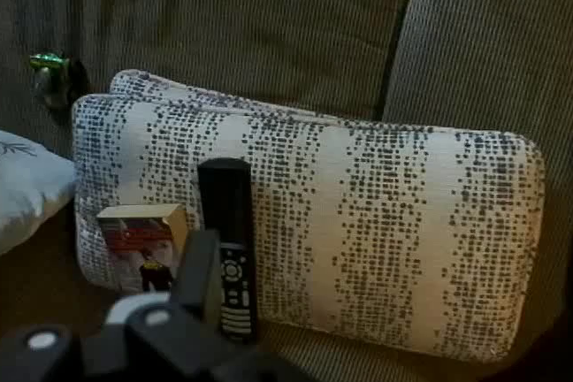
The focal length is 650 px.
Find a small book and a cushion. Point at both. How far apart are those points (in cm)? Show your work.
Small book: pixel (142, 226), depth ~ 74.1 cm
Cushion: pixel (398, 207), depth ~ 70.0 cm
Gap across the image ~ 28.5 cm
Depth gap = 74.1 - 70.0 = 4.1 cm
Distance = sqrt(gap across the image**2 + depth gap**2) = sqrt(28.5**2 + 4.1**2) = 28.8 cm
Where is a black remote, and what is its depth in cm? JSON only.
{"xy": [225, 171], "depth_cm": 70.3}
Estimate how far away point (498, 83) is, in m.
0.781
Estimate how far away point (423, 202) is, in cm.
69.6
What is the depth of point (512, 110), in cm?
78.5
